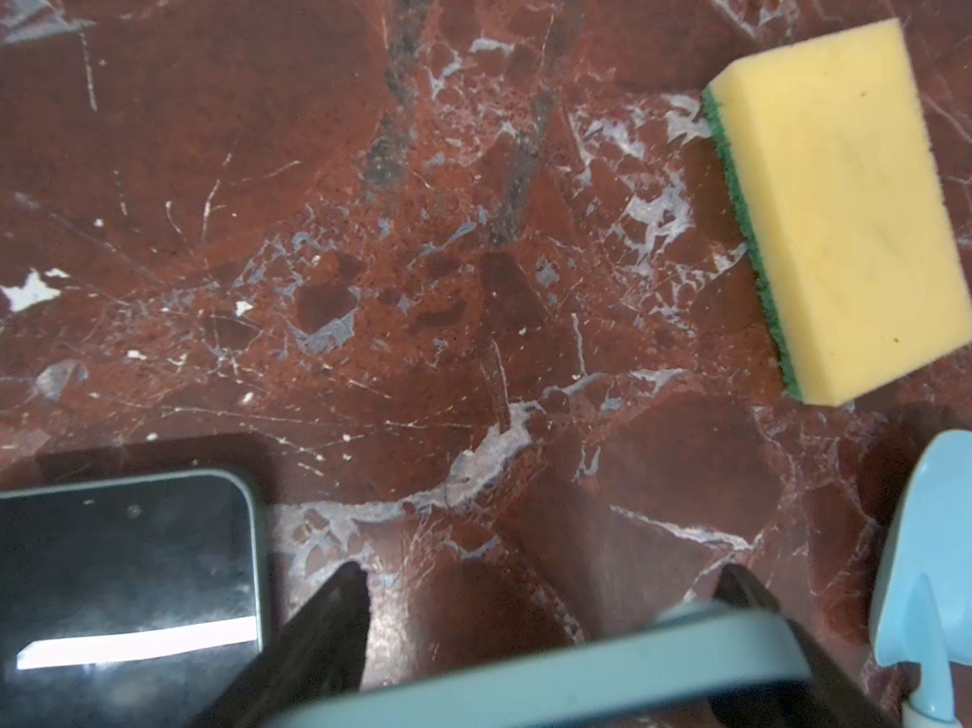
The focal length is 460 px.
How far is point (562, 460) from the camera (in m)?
0.157
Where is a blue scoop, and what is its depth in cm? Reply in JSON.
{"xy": [965, 544], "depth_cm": 17.7}
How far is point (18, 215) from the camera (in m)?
0.126
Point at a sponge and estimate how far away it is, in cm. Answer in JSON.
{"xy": [814, 107], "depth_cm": 15.9}
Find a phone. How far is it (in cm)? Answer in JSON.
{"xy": [97, 586], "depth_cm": 12.0}
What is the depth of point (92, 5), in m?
0.131
